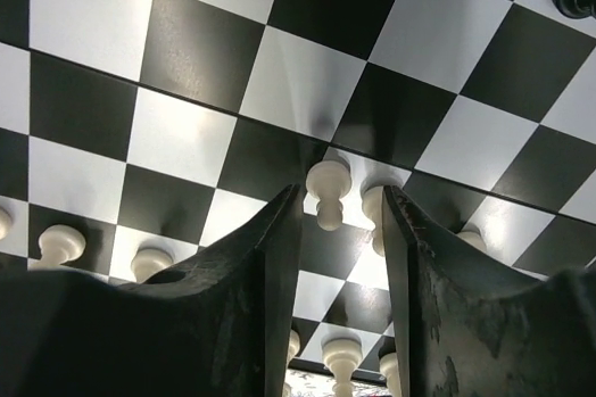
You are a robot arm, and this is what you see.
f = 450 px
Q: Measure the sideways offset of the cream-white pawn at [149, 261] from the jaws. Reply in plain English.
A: Centering the tool tip on the cream-white pawn at [149, 261] calls for a sideways translation of 7.5 cm left.
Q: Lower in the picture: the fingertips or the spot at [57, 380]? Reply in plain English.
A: The spot at [57, 380] is lower in the picture.
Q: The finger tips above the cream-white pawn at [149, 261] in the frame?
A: Yes.
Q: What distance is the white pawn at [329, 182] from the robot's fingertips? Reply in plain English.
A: The separation between the fingertips and the white pawn at [329, 182] measures 0.7 cm.
